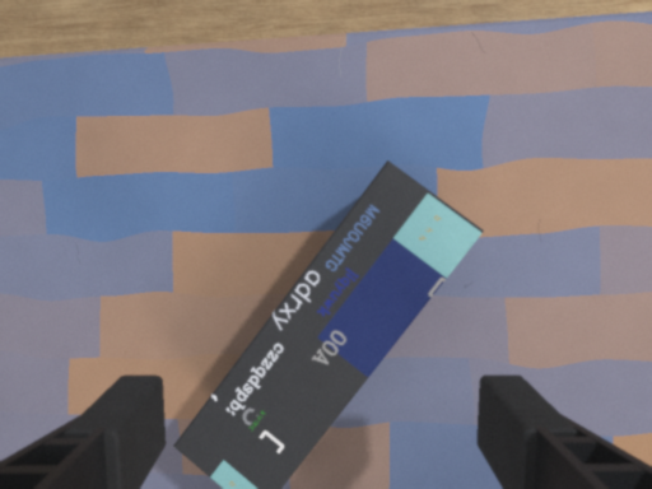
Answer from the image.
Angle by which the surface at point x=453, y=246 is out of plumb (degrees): 90
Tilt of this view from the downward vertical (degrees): 7
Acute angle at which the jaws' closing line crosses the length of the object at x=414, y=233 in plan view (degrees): 53
